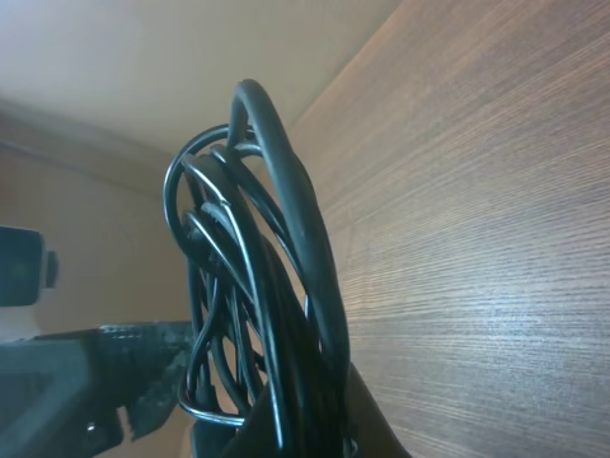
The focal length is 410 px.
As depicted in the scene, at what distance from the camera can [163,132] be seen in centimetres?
91.4

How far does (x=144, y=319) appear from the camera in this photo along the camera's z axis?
0.918 metres

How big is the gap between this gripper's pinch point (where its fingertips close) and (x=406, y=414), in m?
0.224

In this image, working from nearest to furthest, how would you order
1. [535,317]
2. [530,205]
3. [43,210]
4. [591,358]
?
[591,358], [535,317], [530,205], [43,210]

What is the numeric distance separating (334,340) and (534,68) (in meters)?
0.273

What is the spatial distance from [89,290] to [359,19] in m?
0.755

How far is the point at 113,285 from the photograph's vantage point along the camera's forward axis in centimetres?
91.0

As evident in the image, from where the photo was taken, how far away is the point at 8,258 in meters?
0.219

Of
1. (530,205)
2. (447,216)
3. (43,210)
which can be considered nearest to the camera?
(530,205)

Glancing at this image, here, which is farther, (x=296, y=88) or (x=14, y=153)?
(x=14, y=153)

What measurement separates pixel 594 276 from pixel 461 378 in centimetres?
9.9

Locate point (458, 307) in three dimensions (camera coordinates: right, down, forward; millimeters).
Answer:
(102, 52, 271)

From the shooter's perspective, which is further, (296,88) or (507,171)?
(296,88)

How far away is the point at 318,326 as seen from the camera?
80mm

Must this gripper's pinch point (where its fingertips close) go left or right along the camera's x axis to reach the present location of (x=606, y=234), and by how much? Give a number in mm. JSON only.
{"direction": "right", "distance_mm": 144}

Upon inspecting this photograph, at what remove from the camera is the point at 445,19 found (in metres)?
0.390

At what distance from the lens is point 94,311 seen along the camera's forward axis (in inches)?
34.87

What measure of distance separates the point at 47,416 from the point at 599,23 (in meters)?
0.329

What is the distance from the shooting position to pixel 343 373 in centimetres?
7.7

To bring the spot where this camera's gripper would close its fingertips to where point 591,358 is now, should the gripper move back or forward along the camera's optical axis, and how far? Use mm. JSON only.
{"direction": "forward", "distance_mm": 90}

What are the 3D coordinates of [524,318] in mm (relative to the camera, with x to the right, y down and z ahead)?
(121, 49, 222)

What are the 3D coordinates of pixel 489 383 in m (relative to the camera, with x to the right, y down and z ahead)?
(0.106, 0.088, 0.231)

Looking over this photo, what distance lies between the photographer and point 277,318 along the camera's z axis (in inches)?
3.12

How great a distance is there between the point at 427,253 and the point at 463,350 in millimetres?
83

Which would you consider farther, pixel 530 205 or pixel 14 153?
pixel 14 153

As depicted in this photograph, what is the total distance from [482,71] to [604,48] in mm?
100

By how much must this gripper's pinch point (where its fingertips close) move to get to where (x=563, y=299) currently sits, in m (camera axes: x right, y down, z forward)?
(0.129, 0.001, 0.110)
